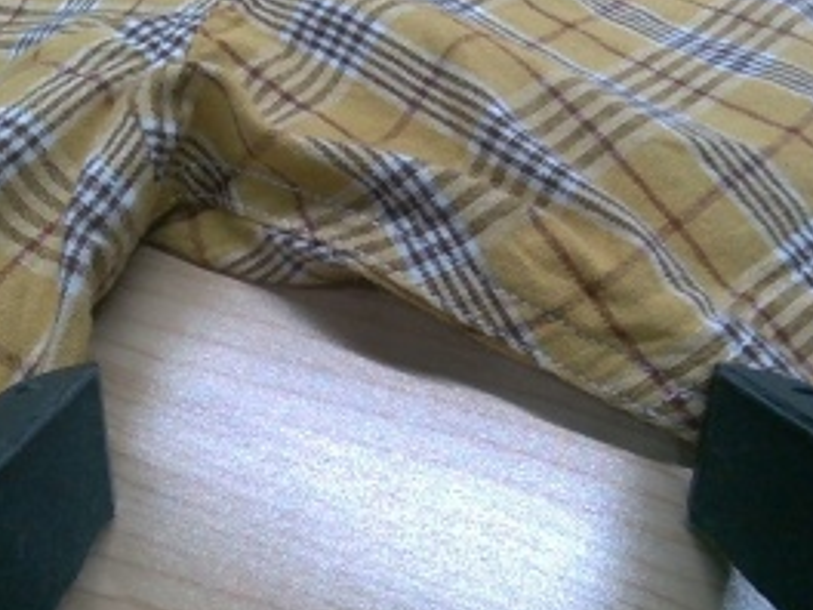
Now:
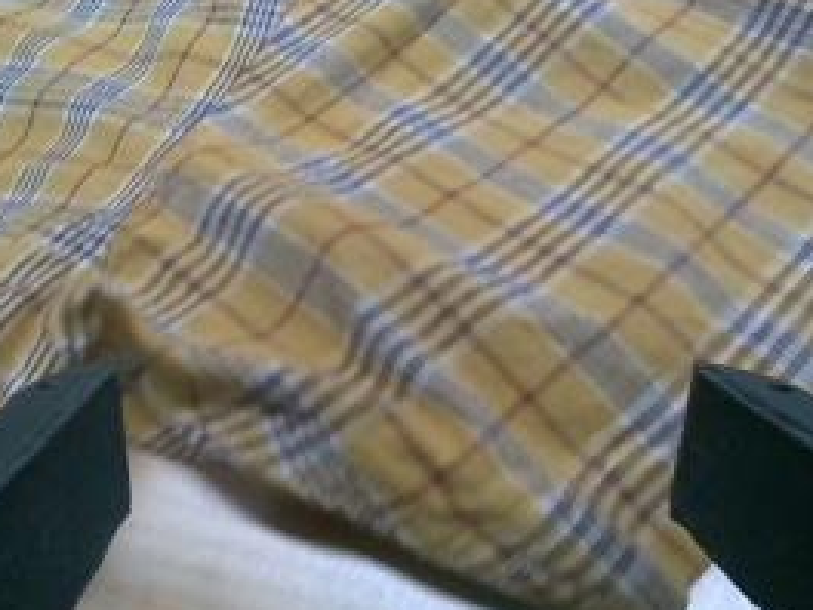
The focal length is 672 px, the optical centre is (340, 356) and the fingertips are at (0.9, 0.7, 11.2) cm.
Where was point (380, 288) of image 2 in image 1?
[513, 95]
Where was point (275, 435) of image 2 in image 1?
[401, 240]
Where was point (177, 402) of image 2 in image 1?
[276, 209]
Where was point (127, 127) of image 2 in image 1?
out of view
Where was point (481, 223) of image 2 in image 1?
[606, 53]
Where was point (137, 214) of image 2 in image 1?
[219, 18]
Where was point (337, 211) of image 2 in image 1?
[456, 20]
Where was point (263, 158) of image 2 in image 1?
out of view
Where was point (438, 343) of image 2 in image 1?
[579, 157]
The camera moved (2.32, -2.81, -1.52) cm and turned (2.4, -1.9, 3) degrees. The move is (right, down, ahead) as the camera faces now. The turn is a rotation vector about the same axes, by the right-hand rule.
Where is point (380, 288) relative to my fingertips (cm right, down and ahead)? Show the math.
In image 1: (513, 95)
Lens distortion: small
Corrected for the turn = (513, 95) rotated by (-2.4, 1.9, -3) degrees = (521, 116)
Parallax in y = 116 - 288 = -172 px
Pixels from centre = 116 - 356 = -240 px
Depth = (focal length * move down - pixels from centre * move ahead) / parallax = (672 * (-2.81) - (-240) * (-1.52)) / (-172) = (-1888.32 - 364.8) / (-172) = -2253.12 / (-172) = 13.1 cm
Right of the camera = (x - centre x) * depth / focal length = (380 - 340) * 13.1 / 672 = 0.8 cm
Down from the camera = (y - centre y) * depth / focal length = (288 - 356) * 13.1 / 672 = -1.3 cm
Offset = (right, down, depth) - fingertips = (0.8, -1.3, 13.1) - (0.9, 0.7, 11.2) = (-0.1, -2.0, 1.9) cm
Between the fingers? no
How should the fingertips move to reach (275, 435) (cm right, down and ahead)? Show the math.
In image 1: (401, 240)
Lens distortion: small
Corrected for the turn = (401, 240) rotated by (-2.4, 1.9, -3) degrees = (418, 265)
Parallax in y = 265 - 435 = -170 px
Pixels from centre = 265 - 356 = -91 px
Depth = (focal length * move down - pixels from centre * move ahead) / parallax = (672 * (-2.81) - (-91) * (-1.52)) / (-170) = (-1888.32 - 138.32) / (-170) = -2026.64 / (-170) = 11.9 cm
Right of the camera = (x - centre x) * depth / focal length = (275 - 340) * 11.9 / 672 = -1.2 cm
Down from the camera = (y - centre y) * depth / focal length = (435 - 356) * 11.9 / 672 = 1.4 cm
Offset = (right, down, depth) - fingertips = (-1.2, 1.4, 11.9) - (0.9, 0.7, 11.2) = (-2.1, 0.7, 0.7) cm
Between the fingers? maybe
